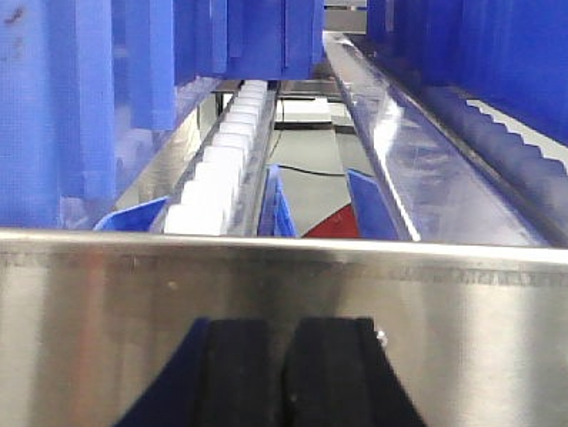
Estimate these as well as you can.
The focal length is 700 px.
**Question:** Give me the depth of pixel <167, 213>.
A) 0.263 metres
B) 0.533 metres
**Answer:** A

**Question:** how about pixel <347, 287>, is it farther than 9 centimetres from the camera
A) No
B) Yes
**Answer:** B

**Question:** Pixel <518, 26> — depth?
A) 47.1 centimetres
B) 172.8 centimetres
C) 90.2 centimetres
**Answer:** A

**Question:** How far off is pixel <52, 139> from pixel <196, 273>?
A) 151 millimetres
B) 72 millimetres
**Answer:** B

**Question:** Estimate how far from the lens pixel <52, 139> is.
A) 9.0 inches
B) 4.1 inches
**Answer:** A

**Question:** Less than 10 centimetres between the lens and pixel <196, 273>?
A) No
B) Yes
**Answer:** A

